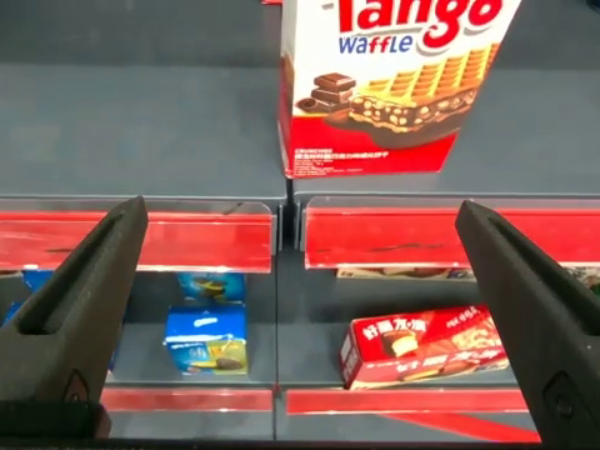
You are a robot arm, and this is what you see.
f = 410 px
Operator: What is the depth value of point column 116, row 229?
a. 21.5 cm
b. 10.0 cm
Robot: b
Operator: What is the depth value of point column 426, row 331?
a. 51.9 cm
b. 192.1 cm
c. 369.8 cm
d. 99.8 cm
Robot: a
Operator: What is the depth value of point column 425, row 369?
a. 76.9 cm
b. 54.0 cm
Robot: b
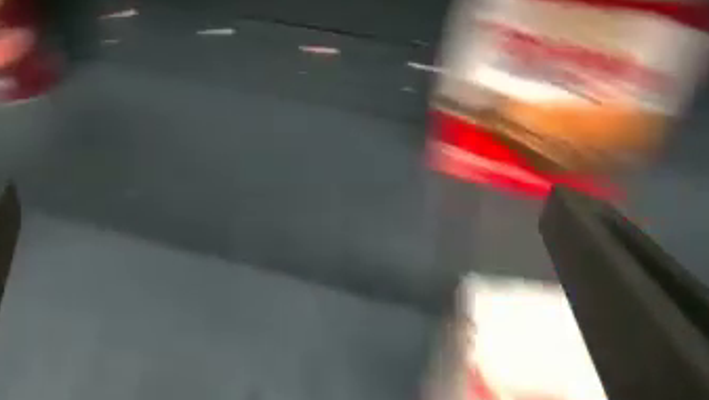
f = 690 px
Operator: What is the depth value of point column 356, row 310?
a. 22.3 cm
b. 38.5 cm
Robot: b
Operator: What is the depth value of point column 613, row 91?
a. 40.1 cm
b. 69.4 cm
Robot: a
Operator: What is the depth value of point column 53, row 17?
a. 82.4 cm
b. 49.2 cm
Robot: b
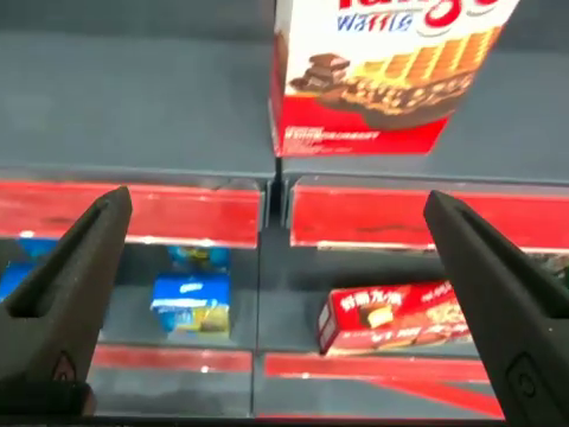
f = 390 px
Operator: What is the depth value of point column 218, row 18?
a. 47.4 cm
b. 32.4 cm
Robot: b
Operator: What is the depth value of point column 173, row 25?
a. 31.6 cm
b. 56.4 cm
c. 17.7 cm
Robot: a
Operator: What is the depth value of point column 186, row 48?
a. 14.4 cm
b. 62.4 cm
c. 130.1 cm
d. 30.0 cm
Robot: d
